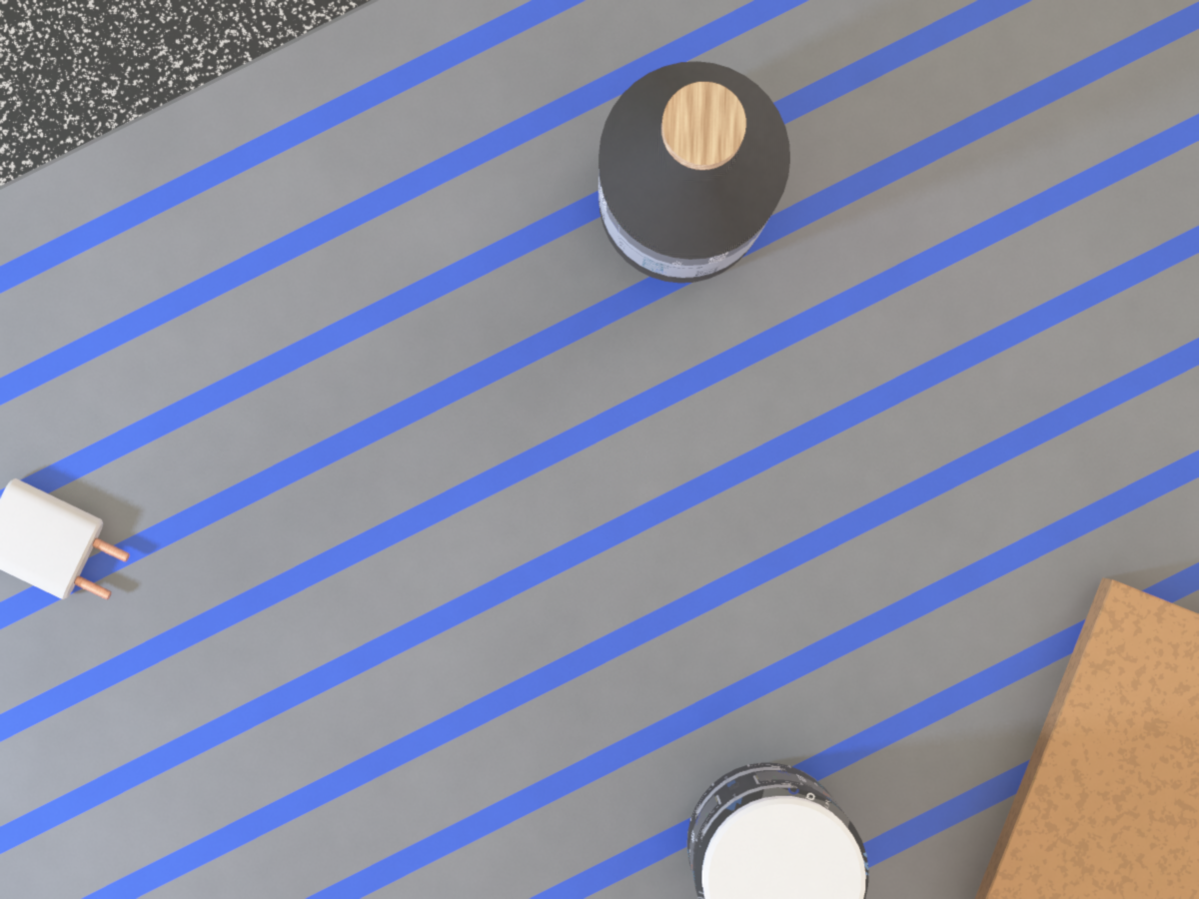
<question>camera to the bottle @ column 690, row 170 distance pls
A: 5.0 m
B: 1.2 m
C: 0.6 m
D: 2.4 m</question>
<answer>B</answer>
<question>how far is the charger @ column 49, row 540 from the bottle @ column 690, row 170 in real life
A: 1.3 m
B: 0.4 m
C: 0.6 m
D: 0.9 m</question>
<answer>B</answer>
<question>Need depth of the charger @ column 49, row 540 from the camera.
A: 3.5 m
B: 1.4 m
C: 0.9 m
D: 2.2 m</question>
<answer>B</answer>
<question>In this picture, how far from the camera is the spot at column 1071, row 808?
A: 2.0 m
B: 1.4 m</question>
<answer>B</answer>
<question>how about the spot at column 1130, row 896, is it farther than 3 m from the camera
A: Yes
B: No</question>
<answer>B</answer>
